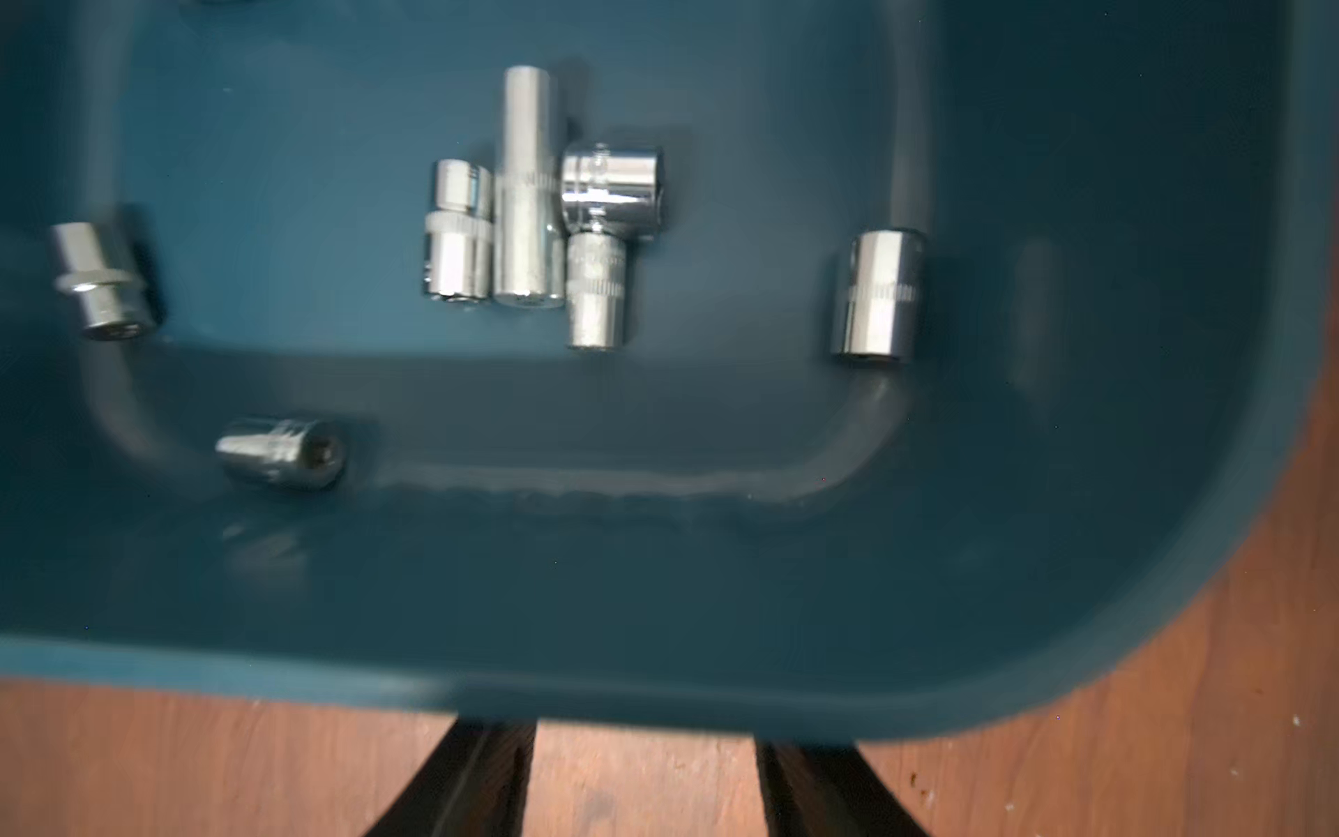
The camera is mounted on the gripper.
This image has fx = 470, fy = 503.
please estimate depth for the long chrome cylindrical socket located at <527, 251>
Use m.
The distance from the camera to the long chrome cylindrical socket located at <527, 251> is 0.108 m.
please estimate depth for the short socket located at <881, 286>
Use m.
The distance from the camera to the short socket located at <881, 286> is 0.099 m.
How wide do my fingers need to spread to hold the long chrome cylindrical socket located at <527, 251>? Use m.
The width of the long chrome cylindrical socket located at <527, 251> is 0.014 m.
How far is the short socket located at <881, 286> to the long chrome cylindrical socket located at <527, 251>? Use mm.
The short socket located at <881, 286> and the long chrome cylindrical socket located at <527, 251> sit about 78 mm from each other.
